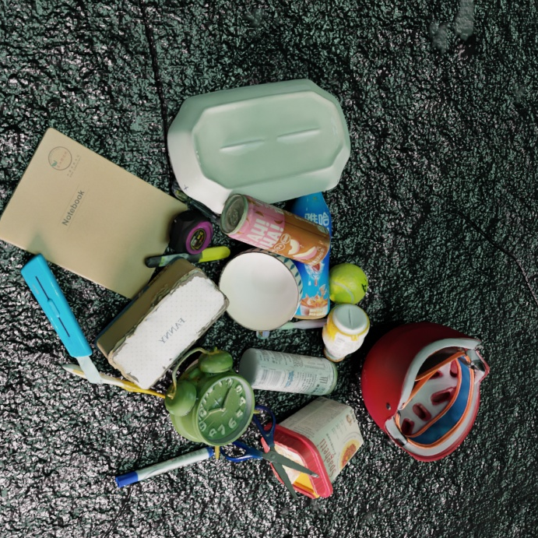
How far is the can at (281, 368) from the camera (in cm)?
107.0
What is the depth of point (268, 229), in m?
0.908
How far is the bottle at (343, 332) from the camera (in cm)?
107.9
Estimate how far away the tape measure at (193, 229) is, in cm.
94.6
